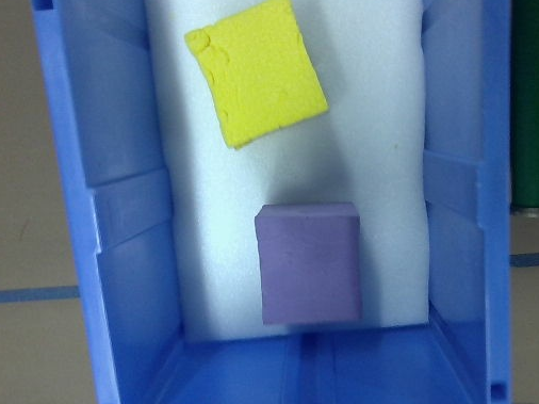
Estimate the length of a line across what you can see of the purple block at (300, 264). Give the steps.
Real span ≈ 5.6 cm
Endpoints: (260, 265), (358, 264)
Apparent span = √((358 - 260)² + (265 - 264)²) = 98 px
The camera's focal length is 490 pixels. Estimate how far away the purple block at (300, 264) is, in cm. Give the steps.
Depth = focal length × real span / apparent span = 490 × 5.6 / 98 = 28.0 cm
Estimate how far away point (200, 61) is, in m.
0.283
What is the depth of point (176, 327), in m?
0.329
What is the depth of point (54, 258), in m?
0.366
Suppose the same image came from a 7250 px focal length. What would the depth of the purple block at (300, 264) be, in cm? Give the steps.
Depth = focal length × real span / apparent span = 7250 × 5.6 / 98 = 414.3 cm
